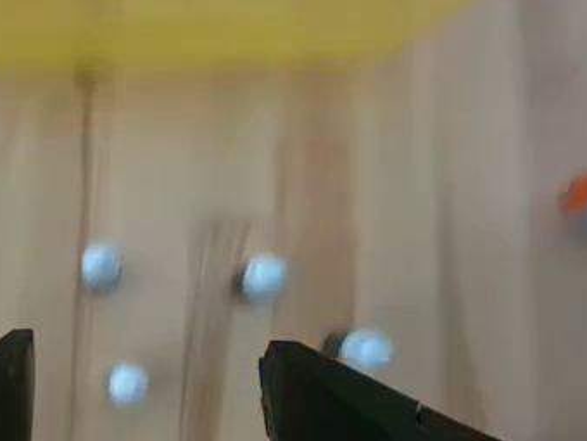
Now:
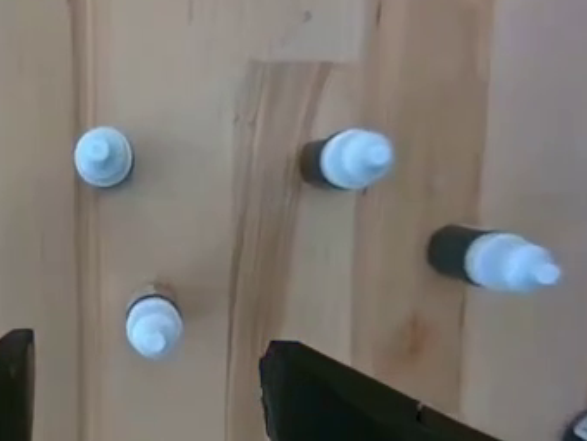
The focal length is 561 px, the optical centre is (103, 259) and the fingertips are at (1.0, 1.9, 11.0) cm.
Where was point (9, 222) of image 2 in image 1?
[27, 313]
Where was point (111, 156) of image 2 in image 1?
[108, 266]
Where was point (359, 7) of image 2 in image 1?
[271, 186]
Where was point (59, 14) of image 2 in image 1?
[75, 171]
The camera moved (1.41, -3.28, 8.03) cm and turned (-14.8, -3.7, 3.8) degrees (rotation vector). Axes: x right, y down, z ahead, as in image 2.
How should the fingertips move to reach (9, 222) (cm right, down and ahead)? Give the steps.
Match in image 1: (27, 313)
Lens distortion: small
With the camera's turn undone = (27, 313) rotated by (14.8, 3.7, -3.8) degrees = (62, 171)
Parallax in x = 62 - 9 = 53 px
Pixels from centre = 62 - 103 = -41 px
Depth = (focal length * move right - pixels from centre * move ahead) / parallax = (561 * 1.41 - (-41) * 8.03) / 53 = (791.01 - (-329.23)) / 53 = 1120.24 / 53 = 21.1 cm
Right of the camera = (x - centre x) * depth / focal length = (9 - 103) * 21.1 / 561 = -3.5 cm
Down from the camera = (y - centre y) * depth / focal length = (222 - 259) * 21.1 / 561 = -1.4 cm
Offset = (right, down, depth) - fingertips = (-3.5, -1.4, 21.1) - (1.0, 1.9, 11.0) = (-4.5, -3.3, 10.1) cm
Is that point where the fingertips would close? no
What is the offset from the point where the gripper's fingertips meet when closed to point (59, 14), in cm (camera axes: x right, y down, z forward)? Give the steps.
Match in image 1: (75, 171)
Lens distortion: small
With the camera's turn undone = (75, 171) rotated by (14.8, 3.7, -3.8) degrees = (99, 14)
Parallax in x = 99 - 59 = 40 px
Pixels from centre = 99 - 103 = -4 px
Depth = (focal length * move right - pixels from centre * move ahead) / parallax = (561 * 1.41 - (-4) * 8.03) / 40 = (791.01 - (-32.12)) / 40 = 823.13 / 40 = 20.6 cm
Right of the camera = (x - centre x) * depth / focal length = (59 - 103) * 20.6 / 561 = -1.6 cm
Down from the camera = (y - centre y) * depth / focal length = (14 - 259) * 20.6 / 561 = -9.0 cm
Offset = (right, down, depth) - fingertips = (-1.6, -9.0, 20.6) - (1.0, 1.9, 11.0) = (-2.6, -10.9, 9.6) cm
Is that point where the fingertips would close? no
